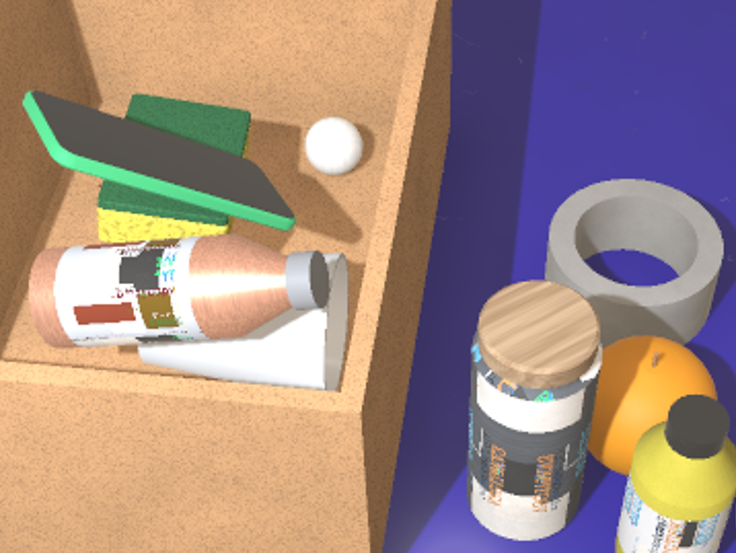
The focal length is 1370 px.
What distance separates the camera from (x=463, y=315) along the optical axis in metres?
0.853

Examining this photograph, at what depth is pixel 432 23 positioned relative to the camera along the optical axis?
0.776 metres

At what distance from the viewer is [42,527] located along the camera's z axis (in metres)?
0.705

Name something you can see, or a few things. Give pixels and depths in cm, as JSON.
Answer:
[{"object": "ball", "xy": [334, 146], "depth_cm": 90.9}]

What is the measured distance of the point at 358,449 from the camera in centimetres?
61.4

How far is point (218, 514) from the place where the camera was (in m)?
0.673

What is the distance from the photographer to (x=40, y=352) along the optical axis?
0.840 metres

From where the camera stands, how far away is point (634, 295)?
2.613 feet
